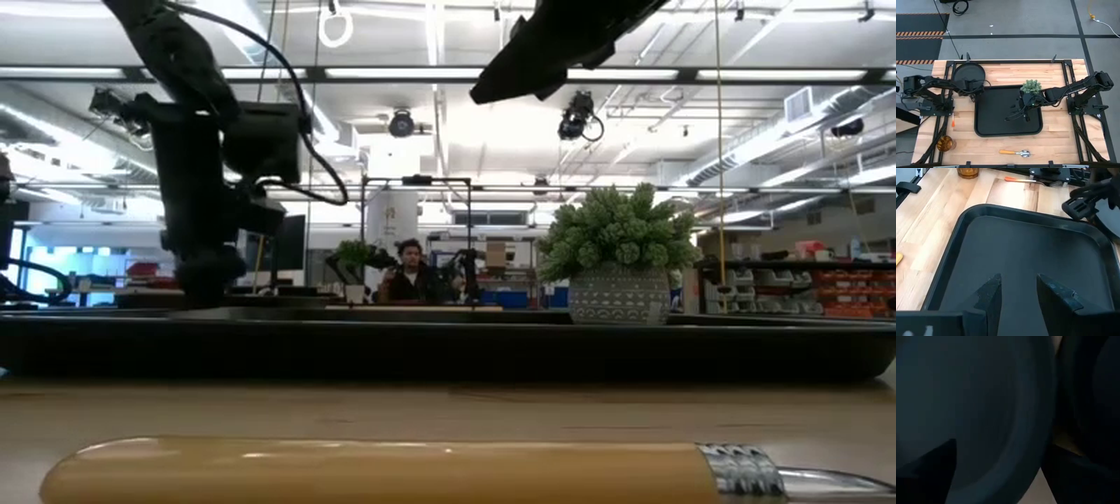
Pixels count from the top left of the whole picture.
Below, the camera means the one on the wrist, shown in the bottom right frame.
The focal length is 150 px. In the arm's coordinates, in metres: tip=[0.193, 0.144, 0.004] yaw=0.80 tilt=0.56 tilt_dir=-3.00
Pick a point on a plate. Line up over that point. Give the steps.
Plate: at (952, 396)
Going straight down, the gripper lands at: (1006, 445)
Error right in the image ≈ -0.055 m
Error up in the image ≈ 0.042 m
Image right, in the arm's axes = (cos(yaw), sin(yaw)) = (cos(0.80), sin(0.80)) = (0.697, 0.717)
Image up, in the arm's axes = (-sin(yaw), cos(yaw)) = (-0.717, 0.697)
Move = error right * image right + error up * image up = -0.055 * (0.697, 0.717) + 0.042 * (-0.717, 0.697) = (-0.068, -0.010) m
Goal = tip + move = (0.193, 0.144) + (-0.068, -0.010) = (0.125, 0.134) m
Length of the move = sqrt((-0.068)^2 + (-0.010)^2) = 0.069 m
Lined up before moving (within 0.02 m)? 0.069 >= 0.02, so no
